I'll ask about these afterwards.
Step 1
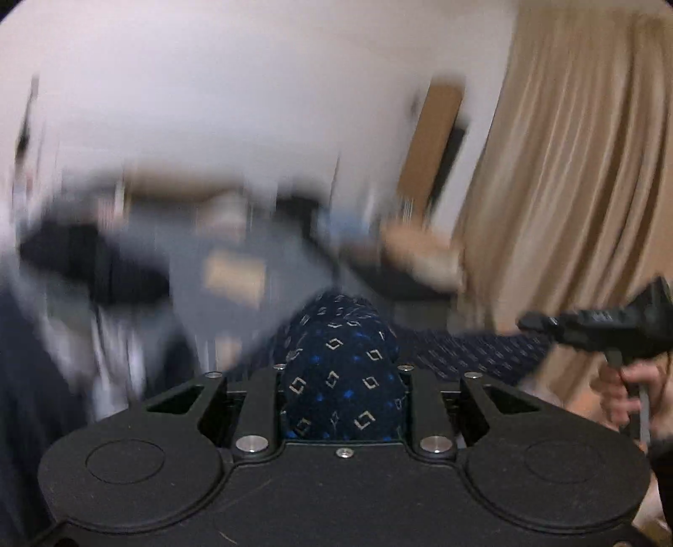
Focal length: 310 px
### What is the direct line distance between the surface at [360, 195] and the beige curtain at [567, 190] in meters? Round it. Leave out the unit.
1.3

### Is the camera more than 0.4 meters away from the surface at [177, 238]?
Yes.

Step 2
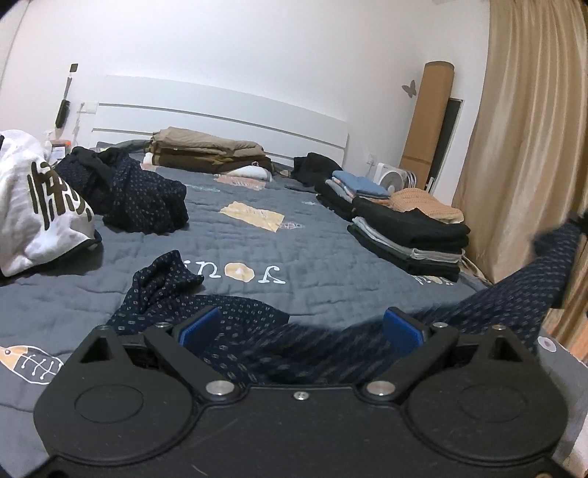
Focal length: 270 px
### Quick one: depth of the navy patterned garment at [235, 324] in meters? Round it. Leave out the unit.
0.3

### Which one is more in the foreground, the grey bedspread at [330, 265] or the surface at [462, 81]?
grey bedspread at [330, 265]

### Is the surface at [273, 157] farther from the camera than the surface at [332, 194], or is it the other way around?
surface at [273, 157]

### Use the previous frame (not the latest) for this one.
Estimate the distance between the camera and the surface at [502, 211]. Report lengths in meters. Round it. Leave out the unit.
1.5

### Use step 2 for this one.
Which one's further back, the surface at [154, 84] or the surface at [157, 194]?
surface at [154, 84]

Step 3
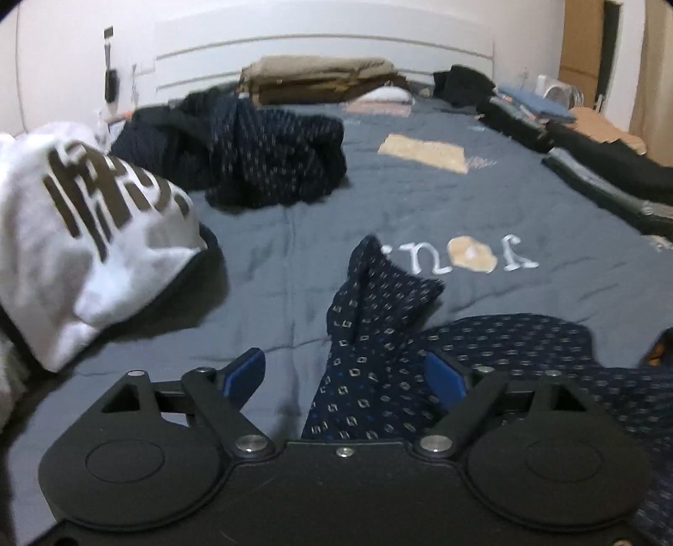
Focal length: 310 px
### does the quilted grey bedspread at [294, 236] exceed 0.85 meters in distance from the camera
No.

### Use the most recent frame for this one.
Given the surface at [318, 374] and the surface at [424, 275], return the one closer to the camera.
surface at [318, 374]

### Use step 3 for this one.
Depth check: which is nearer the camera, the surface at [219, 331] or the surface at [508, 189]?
surface at [219, 331]

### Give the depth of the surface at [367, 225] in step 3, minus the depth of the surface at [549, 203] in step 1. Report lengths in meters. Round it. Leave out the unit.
-0.9

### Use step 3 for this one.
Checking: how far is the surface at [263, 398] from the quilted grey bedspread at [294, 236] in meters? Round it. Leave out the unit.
0.2

